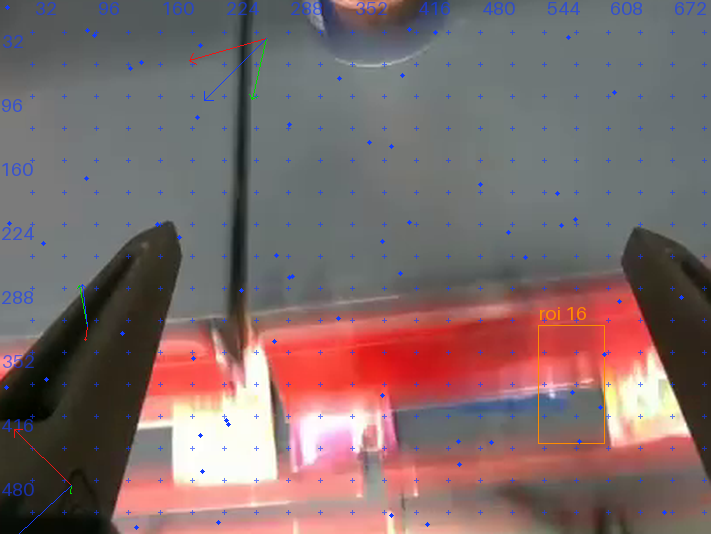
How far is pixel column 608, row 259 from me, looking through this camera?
about 18.8cm

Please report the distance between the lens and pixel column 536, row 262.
about 19.1cm

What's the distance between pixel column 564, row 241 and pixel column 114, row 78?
about 20.8cm

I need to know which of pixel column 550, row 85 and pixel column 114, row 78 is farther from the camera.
pixel column 114, row 78

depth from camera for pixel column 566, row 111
about 21.5cm

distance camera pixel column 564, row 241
about 19.3cm

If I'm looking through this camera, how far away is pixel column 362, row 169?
about 21.9cm

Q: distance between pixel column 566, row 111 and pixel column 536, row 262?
about 6.4cm

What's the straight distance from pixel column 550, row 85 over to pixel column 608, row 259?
about 7.6cm

